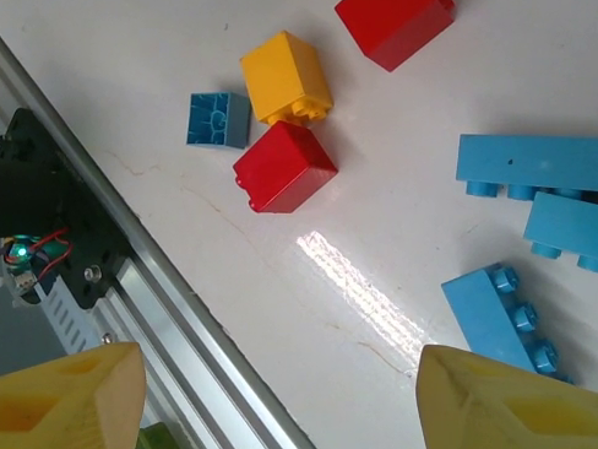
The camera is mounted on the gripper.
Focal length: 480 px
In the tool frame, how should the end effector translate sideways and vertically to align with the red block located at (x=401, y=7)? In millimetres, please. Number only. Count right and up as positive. (53, 51)
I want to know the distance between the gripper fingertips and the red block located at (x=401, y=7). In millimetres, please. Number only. 175
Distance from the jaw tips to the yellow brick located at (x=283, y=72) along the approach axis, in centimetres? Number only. 18.0
